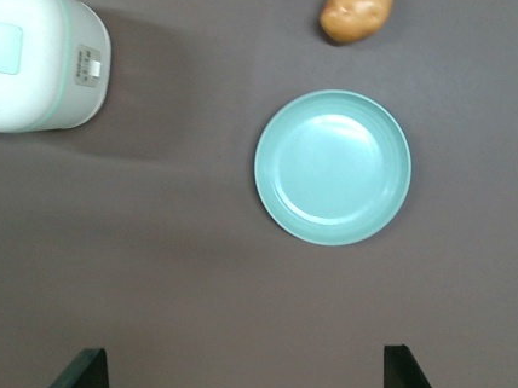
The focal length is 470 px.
[request] If we only count the gripper's forward direction, how far is the green button from the fingertips? Measure in centimeters. Round it. Write numbers in words.
[reply] Twenty-nine centimetres.
[request] To line the hand up with the green button, how far left or right, and how far up or down? Measure in centimeters. Round it. Write numbers in words.
[reply] Left twenty-four centimetres / up fifteen centimetres.
